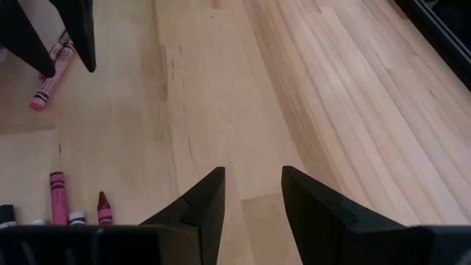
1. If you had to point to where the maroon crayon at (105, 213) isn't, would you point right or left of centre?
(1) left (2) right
2
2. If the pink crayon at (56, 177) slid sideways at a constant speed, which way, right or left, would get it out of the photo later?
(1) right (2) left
1
